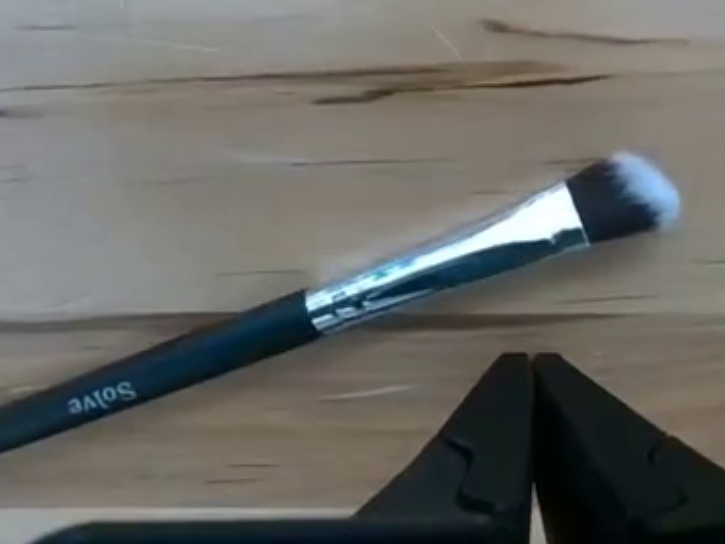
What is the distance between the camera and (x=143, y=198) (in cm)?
9.6

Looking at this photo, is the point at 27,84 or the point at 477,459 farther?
the point at 27,84

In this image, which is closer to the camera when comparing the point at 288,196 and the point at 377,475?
the point at 288,196

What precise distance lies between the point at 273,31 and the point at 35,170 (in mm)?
37

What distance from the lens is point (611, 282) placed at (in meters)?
0.093

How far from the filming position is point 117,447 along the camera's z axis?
0.403 ft

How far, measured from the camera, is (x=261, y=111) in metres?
0.087

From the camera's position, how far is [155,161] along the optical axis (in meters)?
0.092

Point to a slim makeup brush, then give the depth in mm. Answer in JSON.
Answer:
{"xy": [292, 312], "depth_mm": 100}

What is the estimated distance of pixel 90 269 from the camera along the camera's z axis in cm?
10.3

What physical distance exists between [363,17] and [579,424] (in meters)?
0.055

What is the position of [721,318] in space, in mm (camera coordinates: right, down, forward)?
(55, 7, 94)

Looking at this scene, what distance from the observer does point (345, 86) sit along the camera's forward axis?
0.084m

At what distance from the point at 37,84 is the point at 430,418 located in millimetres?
74

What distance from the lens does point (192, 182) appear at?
0.304 ft

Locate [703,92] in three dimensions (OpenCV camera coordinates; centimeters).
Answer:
(4.3, -2.3, 7.8)

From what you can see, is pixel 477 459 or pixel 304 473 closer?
pixel 477 459
